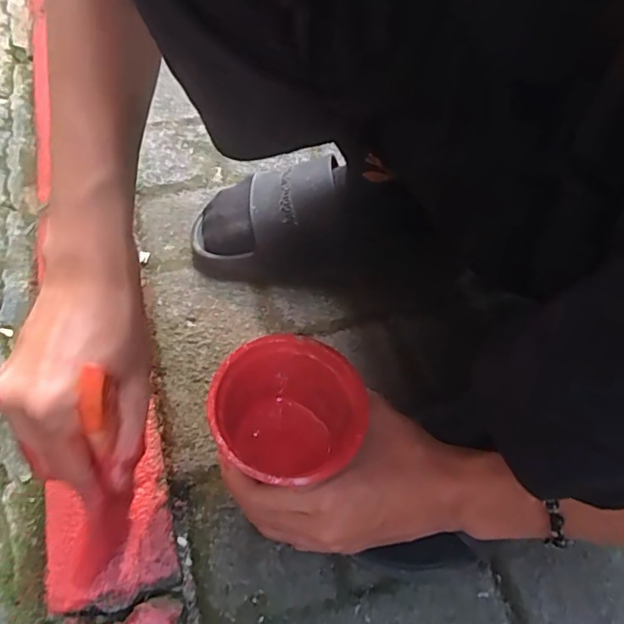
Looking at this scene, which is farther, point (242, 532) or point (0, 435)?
point (0, 435)

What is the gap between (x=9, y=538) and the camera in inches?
15.03

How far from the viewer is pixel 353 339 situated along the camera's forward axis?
1.566ft

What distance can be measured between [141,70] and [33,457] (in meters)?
0.234

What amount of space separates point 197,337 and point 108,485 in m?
0.190

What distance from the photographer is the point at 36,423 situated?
0.253 meters

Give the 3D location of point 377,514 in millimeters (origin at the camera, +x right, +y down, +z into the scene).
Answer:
(38, 117, 305)

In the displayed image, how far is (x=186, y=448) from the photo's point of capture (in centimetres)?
41.0

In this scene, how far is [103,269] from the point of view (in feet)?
0.958

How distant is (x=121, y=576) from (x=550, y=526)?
269 millimetres

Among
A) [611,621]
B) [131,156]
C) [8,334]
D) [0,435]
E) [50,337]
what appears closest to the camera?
[50,337]

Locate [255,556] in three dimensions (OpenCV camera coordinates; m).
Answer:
(-0.040, 0.175, 0.374)

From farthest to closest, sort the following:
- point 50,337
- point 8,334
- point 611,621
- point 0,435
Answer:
point 8,334 > point 0,435 > point 611,621 > point 50,337

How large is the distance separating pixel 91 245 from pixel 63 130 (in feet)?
0.242

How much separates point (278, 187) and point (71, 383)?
29.5cm

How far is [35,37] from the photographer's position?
2.409 ft

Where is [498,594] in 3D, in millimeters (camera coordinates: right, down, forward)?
(129, 196, 368)

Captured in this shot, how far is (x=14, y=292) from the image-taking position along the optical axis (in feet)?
1.645

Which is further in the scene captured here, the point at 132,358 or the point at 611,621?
the point at 611,621

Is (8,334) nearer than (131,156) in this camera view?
No

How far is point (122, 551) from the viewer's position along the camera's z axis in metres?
0.355

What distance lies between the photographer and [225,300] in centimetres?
49.3

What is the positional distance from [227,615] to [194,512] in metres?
0.075
